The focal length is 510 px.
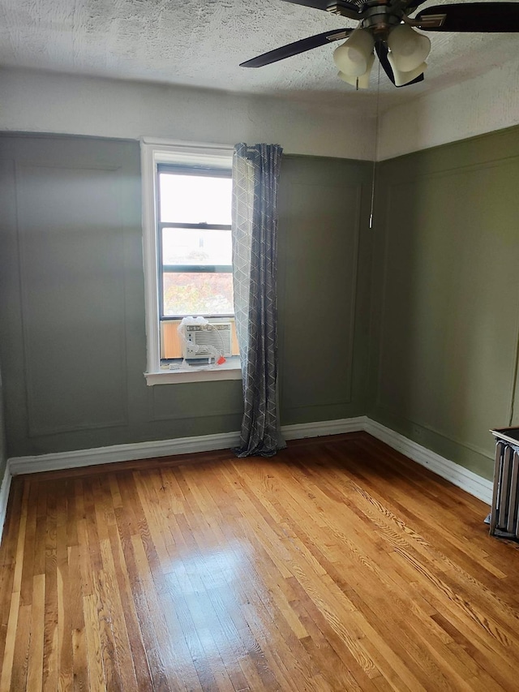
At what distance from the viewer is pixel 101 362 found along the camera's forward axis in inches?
143

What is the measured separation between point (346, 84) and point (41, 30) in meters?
1.91

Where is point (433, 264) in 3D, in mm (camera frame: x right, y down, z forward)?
(1250, -583, 3652)

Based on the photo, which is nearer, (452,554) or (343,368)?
(452,554)

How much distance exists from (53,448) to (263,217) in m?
2.24

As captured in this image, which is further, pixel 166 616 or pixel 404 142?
pixel 404 142

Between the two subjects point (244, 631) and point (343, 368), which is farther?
point (343, 368)

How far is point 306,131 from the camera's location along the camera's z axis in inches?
155

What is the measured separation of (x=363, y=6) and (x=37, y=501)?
3.11m

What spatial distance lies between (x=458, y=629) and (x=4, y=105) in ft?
12.4

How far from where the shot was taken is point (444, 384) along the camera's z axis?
142 inches

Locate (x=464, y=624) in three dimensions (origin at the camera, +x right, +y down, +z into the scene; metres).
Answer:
(0.88, 1.19, 2.18)

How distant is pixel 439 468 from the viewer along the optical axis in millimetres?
3646

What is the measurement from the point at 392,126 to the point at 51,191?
2.60 meters

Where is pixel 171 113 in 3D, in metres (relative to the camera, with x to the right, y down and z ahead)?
(-0.62, -1.62, 3.55)

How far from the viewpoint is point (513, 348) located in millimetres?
3057

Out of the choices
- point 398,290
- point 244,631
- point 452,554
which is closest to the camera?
point 244,631

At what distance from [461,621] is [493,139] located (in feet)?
8.79

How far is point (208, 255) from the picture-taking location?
397cm

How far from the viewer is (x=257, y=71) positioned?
10.5 ft

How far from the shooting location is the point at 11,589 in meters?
2.37

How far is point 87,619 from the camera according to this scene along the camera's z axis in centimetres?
218

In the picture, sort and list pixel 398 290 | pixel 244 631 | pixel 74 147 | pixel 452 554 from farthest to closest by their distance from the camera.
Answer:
pixel 398 290
pixel 74 147
pixel 452 554
pixel 244 631
